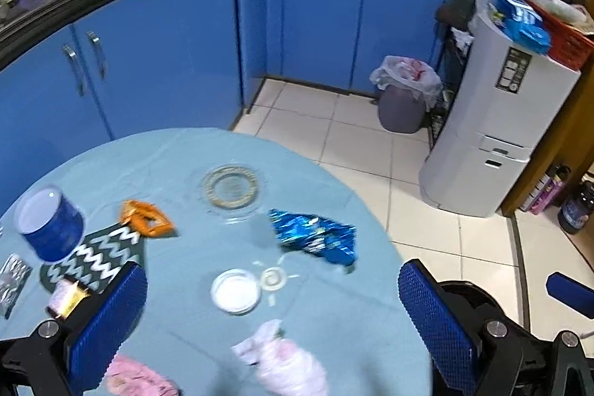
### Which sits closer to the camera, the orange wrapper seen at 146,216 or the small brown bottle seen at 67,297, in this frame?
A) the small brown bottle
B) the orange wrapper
A

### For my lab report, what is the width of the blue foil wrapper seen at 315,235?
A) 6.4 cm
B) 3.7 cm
B

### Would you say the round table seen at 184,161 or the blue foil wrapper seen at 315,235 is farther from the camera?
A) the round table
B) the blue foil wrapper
A

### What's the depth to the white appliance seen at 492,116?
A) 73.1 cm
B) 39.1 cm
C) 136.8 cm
A

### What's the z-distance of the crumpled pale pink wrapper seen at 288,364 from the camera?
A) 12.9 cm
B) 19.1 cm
B

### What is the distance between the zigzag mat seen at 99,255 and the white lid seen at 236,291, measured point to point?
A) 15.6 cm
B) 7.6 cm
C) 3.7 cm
A

